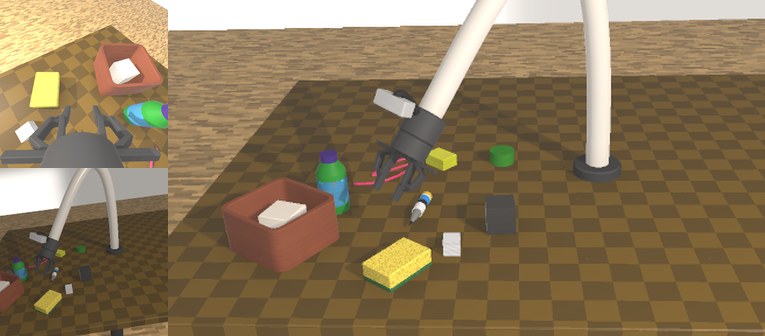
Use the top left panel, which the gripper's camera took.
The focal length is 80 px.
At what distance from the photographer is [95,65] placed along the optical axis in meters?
0.259

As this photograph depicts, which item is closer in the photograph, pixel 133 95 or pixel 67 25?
pixel 133 95

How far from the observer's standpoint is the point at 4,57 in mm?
1165

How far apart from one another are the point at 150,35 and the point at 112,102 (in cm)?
262.6

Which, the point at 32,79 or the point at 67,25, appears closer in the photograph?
the point at 32,79

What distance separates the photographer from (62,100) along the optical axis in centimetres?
21.5

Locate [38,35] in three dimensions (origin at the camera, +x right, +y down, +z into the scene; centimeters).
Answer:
(-84.4, -88.7, 143.6)

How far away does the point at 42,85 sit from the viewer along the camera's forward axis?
192 millimetres

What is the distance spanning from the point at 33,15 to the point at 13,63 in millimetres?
1243

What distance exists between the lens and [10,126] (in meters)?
0.176

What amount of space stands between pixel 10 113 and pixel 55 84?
12.4 cm

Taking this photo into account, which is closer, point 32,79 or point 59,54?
point 32,79

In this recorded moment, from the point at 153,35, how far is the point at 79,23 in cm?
182.2

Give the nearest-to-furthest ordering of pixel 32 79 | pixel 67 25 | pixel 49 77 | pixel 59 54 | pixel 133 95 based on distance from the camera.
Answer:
pixel 49 77 < pixel 32 79 < pixel 133 95 < pixel 59 54 < pixel 67 25

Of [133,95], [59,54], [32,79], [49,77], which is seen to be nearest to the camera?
[49,77]

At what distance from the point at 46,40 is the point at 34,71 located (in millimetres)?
1485

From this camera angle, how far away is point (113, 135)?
0.650 feet

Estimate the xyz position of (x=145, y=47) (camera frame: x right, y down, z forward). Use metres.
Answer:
(1.335, -0.793, 1.731)

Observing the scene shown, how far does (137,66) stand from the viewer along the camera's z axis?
25.9 centimetres

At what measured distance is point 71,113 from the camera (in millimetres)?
205

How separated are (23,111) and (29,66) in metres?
0.132

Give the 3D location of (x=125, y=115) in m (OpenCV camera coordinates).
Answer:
(0.110, 0.086, 0.215)

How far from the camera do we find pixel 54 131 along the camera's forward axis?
0.184m
